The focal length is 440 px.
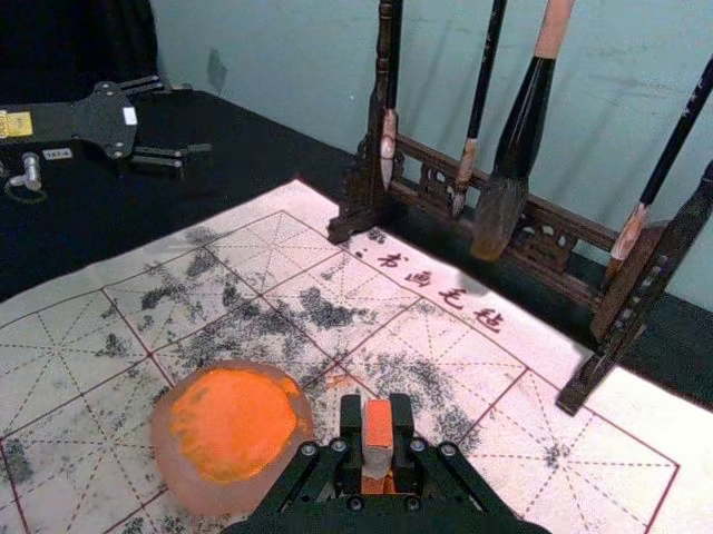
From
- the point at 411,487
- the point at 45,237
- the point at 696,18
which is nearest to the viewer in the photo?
the point at 411,487

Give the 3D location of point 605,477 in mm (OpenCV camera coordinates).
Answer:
(150, 126, 258)

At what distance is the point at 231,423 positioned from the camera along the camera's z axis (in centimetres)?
26.6

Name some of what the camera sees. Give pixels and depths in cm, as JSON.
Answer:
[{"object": "block", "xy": [379, 435], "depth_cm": 14.7}]

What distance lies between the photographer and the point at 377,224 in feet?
1.514

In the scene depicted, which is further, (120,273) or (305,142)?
(305,142)

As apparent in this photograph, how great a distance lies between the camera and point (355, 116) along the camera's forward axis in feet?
1.887

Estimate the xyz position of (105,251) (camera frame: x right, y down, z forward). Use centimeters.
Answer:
(-24.3, -1.5, 42.6)

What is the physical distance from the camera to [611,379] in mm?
312

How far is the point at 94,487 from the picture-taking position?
0.253 m

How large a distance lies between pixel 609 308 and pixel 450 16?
0.317 meters

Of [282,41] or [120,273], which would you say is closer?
[120,273]

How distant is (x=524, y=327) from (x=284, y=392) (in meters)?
0.196

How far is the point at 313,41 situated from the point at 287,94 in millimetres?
100

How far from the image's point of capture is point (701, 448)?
10.70 inches

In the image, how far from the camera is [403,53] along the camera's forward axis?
0.482m

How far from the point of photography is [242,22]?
0.659 metres

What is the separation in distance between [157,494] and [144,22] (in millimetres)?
866
